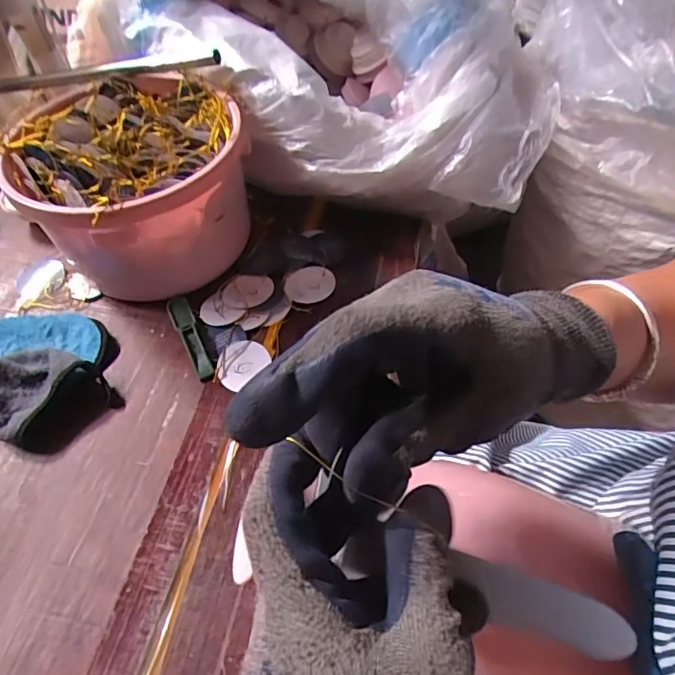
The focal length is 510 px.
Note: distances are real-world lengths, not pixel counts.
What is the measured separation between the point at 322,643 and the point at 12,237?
1.992 ft

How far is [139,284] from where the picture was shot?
501 millimetres

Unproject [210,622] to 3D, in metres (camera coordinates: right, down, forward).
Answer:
(-0.088, 0.198, 0.357)

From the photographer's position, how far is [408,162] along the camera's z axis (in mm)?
515

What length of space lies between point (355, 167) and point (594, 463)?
356 mm

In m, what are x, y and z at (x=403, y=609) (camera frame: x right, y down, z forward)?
(0.023, 0.095, 0.178)

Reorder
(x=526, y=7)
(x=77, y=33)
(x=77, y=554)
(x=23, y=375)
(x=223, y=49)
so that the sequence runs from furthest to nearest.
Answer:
(x=526, y=7) > (x=77, y=33) > (x=223, y=49) > (x=23, y=375) > (x=77, y=554)

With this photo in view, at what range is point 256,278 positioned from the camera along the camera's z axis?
544mm

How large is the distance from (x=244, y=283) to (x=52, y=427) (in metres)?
0.223

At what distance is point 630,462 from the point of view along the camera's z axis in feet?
1.437

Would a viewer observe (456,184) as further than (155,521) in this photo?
Yes

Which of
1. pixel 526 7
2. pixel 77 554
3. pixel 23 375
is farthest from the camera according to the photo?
pixel 526 7

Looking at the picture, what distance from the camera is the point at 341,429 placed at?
0.207 meters

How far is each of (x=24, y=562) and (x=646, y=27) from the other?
72.1 cm

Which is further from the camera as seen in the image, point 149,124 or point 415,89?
point 415,89

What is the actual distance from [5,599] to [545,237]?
0.658 meters

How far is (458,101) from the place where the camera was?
52.5 cm

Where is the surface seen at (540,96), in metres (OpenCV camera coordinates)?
(0.217, -0.258, 0.548)

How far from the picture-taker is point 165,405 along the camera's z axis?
0.463 metres

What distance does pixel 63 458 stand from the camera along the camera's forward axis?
0.433m

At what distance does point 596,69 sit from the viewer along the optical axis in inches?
21.49

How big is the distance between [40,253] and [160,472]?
321 millimetres

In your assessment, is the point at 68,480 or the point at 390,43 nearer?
the point at 68,480
